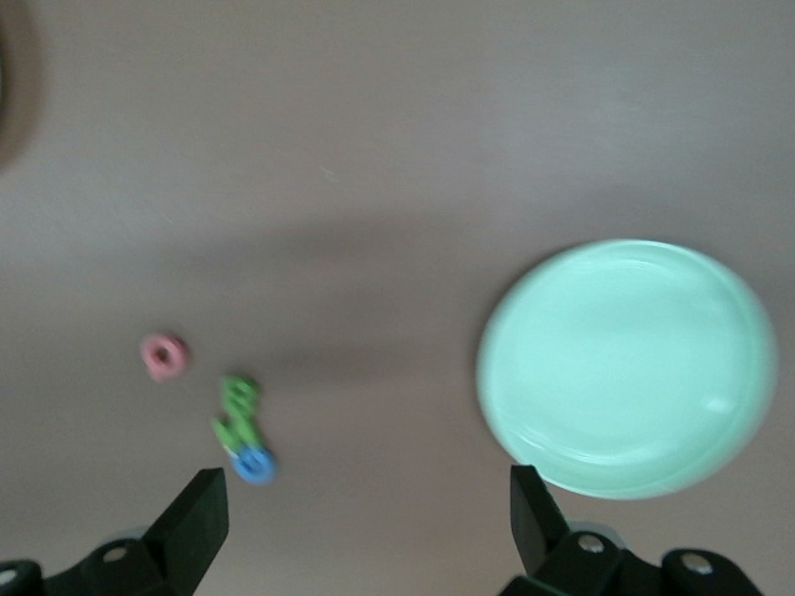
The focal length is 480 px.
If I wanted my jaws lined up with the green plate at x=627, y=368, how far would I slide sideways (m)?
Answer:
Roughly 0.188 metres right for the green plate at x=627, y=368.
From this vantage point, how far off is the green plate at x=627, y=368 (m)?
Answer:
That's 0.368 metres.
